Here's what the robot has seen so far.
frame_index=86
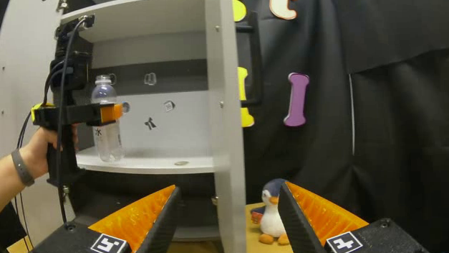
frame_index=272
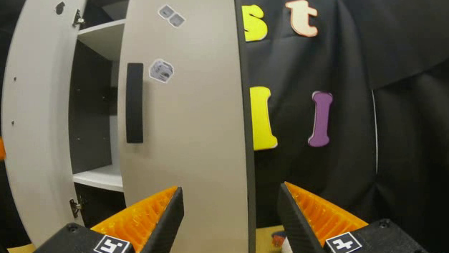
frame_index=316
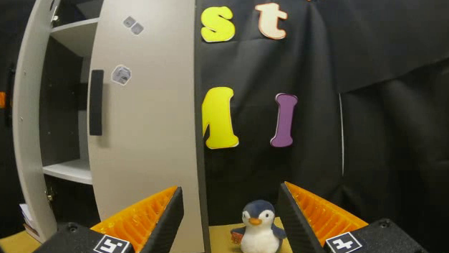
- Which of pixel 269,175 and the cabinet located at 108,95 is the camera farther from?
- Pixel 269,175 lies farther out.
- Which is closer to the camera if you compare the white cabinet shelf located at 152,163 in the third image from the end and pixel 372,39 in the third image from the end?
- the white cabinet shelf located at 152,163 in the third image from the end
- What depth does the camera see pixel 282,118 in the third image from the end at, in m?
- That's 1.013 m.
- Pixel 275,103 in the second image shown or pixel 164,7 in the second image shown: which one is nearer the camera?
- It looks like pixel 164,7 in the second image shown is nearer.
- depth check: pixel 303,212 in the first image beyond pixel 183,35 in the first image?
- Nope
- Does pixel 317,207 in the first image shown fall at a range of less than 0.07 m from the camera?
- Nope
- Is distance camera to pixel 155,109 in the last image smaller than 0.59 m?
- Yep
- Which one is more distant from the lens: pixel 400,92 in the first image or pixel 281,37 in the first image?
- Pixel 281,37 in the first image lies farther out.
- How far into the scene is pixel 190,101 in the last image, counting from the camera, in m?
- 0.428 m, roughly.
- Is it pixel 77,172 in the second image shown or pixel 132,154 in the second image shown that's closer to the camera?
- It looks like pixel 132,154 in the second image shown is nearer.
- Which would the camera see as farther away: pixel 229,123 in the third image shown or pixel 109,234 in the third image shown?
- I think pixel 229,123 in the third image shown.
